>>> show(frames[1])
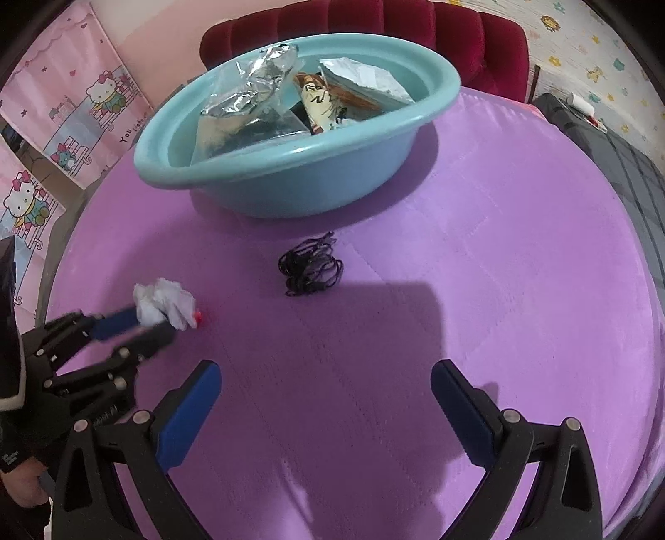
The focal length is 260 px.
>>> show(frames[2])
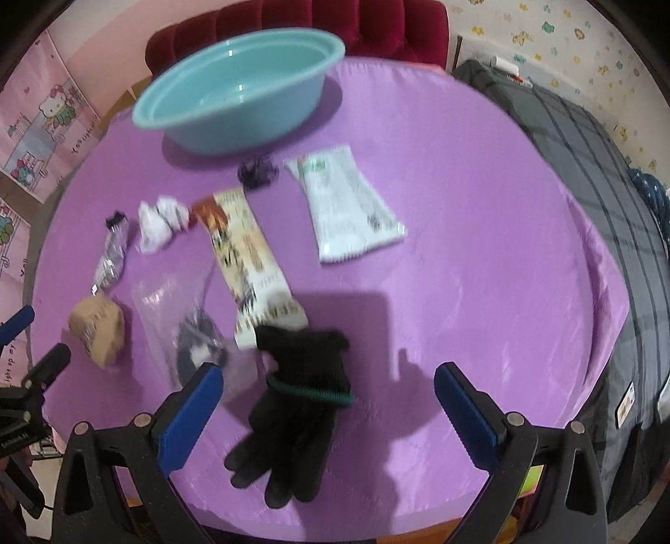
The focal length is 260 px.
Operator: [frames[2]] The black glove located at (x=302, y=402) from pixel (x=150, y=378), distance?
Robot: 0.159 meters.
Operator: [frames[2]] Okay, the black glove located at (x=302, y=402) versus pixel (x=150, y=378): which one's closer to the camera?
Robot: The black glove located at (x=302, y=402).
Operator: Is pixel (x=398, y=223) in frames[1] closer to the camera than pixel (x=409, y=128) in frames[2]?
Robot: Yes.
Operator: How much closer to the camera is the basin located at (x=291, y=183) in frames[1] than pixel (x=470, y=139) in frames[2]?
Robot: 0.117 meters.
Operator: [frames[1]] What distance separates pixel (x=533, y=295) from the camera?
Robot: 0.137 meters.
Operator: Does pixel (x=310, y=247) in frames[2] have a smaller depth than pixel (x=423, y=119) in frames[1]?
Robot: No.
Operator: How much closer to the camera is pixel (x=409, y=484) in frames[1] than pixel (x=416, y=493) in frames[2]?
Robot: 0.038 meters.
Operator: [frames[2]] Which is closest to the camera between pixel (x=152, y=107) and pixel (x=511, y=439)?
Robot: Pixel (x=511, y=439).
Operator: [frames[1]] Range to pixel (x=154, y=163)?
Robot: 0.120 meters.
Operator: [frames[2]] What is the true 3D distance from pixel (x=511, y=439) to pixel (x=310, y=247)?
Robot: 0.196 meters.
